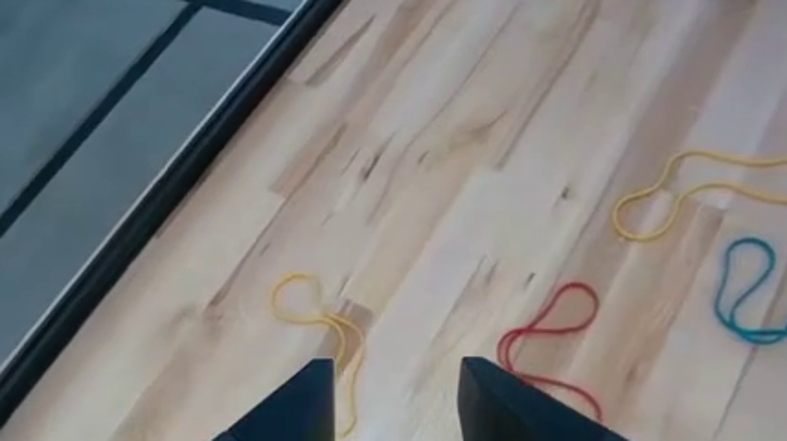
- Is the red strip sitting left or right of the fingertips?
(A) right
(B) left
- A
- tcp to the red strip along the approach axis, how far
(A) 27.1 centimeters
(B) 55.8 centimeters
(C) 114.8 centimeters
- A
